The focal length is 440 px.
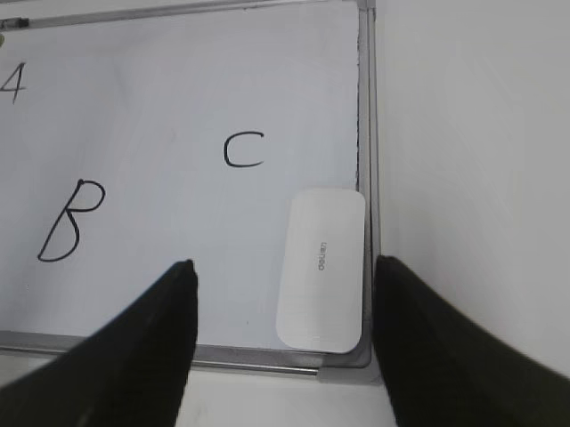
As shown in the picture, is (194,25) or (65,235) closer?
(65,235)

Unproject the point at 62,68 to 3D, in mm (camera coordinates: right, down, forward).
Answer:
(-284, -164, 559)

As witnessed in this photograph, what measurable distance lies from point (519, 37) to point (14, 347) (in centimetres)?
56.5

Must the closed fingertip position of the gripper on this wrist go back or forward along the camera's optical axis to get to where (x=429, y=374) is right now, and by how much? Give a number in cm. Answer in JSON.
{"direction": "back", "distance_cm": 3.9}

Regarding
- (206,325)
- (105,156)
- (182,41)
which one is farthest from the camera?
(182,41)

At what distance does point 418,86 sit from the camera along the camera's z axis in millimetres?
452

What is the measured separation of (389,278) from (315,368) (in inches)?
9.09

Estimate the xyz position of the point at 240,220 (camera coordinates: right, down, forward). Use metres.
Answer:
(-0.042, 0.021, 0.395)

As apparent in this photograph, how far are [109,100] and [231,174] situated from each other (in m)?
0.20

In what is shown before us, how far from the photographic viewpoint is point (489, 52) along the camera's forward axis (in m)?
0.46

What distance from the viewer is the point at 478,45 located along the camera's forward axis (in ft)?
1.54

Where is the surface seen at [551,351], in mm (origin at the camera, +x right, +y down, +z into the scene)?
(183, 107, 304)

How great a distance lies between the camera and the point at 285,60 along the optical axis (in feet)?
1.63

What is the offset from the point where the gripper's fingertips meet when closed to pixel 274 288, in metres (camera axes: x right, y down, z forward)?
(-0.009, 0.049, 0.233)

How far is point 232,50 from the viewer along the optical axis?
1.717ft

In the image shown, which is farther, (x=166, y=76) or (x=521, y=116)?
(x=166, y=76)

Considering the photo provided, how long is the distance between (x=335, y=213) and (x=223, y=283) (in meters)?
0.11

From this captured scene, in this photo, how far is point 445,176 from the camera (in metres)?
0.39

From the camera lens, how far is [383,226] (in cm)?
37.5

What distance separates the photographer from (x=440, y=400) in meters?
0.08

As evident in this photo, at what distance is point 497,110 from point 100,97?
1.417 feet

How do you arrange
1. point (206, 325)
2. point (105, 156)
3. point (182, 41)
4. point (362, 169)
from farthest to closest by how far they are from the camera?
point (182, 41) → point (105, 156) → point (362, 169) → point (206, 325)

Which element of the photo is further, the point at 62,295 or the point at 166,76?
the point at 166,76

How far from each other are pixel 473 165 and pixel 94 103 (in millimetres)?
416

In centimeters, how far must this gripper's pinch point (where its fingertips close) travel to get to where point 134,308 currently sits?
4.3

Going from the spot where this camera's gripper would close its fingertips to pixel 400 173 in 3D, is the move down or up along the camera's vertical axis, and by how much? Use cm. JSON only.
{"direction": "up", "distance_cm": 4.7}

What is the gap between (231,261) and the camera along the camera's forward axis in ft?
1.23
